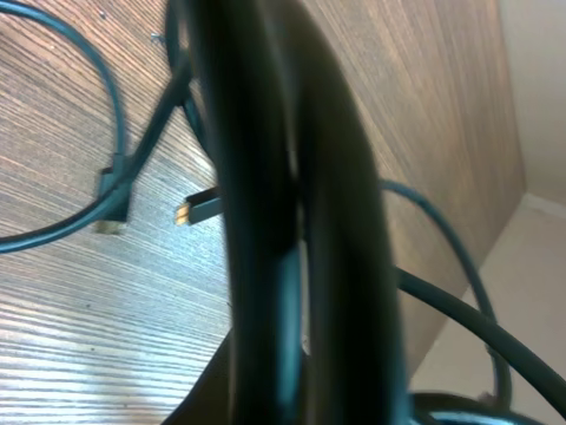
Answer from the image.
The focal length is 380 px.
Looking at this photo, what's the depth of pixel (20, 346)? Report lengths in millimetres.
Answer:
About 245mm
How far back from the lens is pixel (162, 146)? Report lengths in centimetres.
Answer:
About 25.9cm
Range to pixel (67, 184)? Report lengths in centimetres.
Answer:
About 22.7cm
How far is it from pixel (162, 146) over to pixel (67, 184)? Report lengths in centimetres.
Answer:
About 6.5cm
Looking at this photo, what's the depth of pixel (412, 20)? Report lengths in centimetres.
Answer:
About 38.6cm
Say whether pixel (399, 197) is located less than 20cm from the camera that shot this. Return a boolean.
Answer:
False
